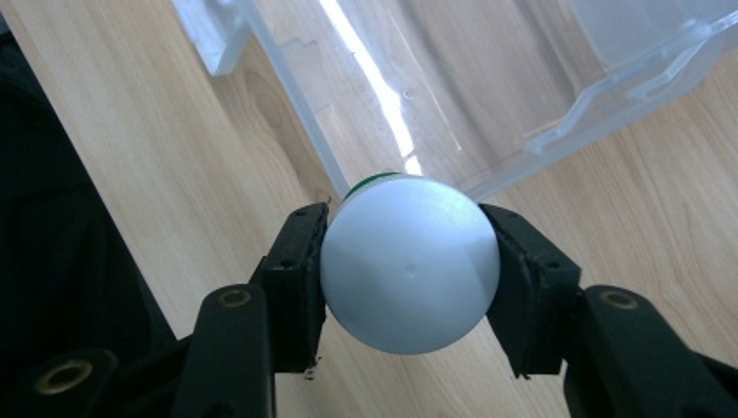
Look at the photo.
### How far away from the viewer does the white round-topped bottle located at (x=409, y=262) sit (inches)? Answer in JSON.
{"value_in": 2.9}

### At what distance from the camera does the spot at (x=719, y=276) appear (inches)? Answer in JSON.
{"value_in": 10.5}

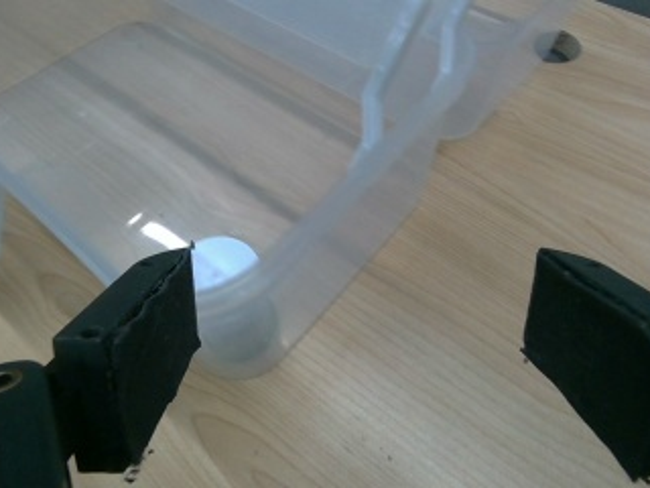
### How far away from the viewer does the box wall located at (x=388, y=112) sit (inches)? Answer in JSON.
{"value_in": 7.2}

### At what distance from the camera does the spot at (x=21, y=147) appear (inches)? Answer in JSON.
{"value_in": 12.0}

